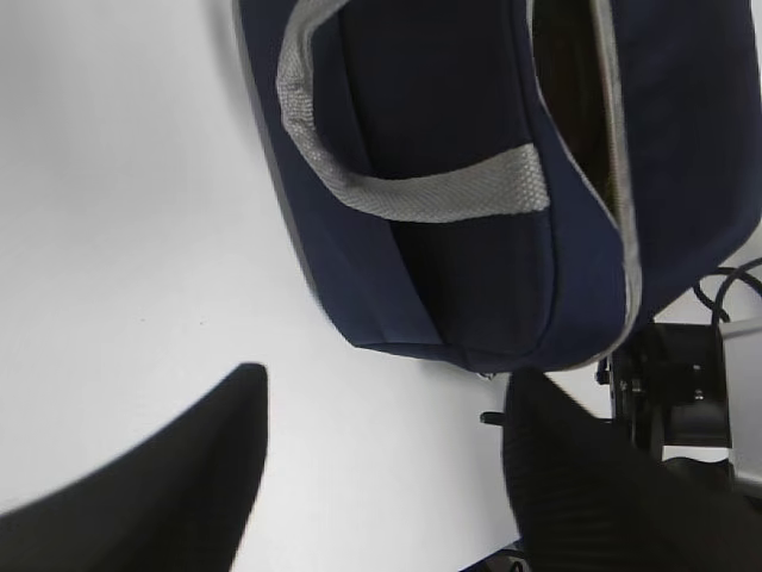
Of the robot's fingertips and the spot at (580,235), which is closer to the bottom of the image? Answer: the robot's fingertips
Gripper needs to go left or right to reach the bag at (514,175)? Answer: right
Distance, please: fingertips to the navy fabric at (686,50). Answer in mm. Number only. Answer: 180
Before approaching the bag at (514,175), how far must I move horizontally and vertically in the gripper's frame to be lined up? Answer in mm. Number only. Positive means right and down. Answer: [34, -38]
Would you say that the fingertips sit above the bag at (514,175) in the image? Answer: no
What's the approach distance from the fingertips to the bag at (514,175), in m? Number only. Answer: 0.059
